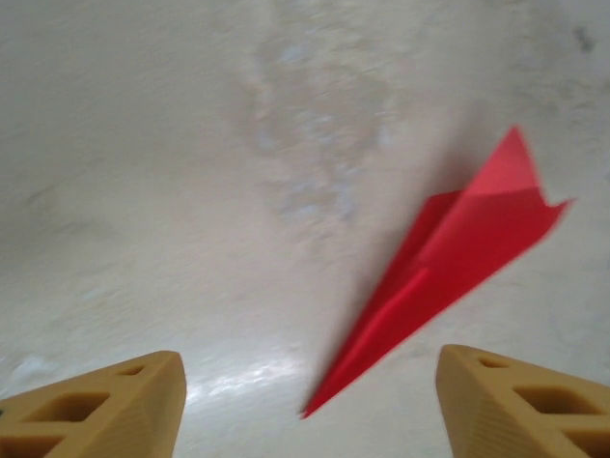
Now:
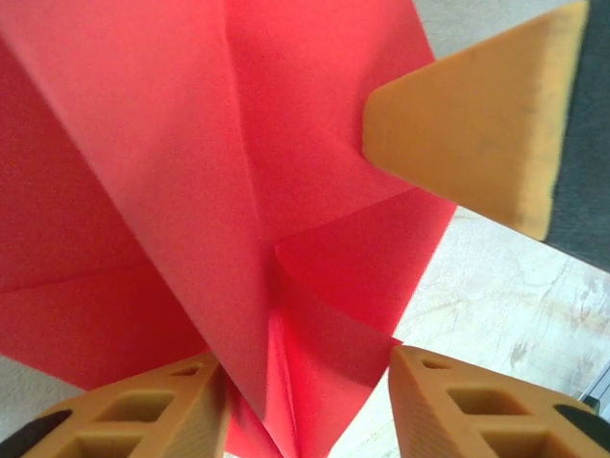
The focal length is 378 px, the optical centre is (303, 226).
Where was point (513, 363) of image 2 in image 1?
hidden
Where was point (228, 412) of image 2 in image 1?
on the gripper
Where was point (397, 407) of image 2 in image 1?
on the gripper
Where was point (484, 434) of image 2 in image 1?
on the gripper
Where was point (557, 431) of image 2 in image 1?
on the gripper
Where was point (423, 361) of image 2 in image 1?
on the gripper
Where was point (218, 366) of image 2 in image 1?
on the gripper
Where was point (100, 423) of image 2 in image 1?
on the gripper
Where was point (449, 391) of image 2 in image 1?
on the gripper
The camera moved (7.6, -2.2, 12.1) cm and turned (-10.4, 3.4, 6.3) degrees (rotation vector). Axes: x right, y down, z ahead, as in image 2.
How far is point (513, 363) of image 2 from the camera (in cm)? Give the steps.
Same point in image 1: hidden, so can't triangulate
Depth by eye ≈ 25.2 cm
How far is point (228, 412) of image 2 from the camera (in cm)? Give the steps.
Same point in image 1: it moves with the camera, so can't triangulate
Depth by eye ≈ 9.1 cm
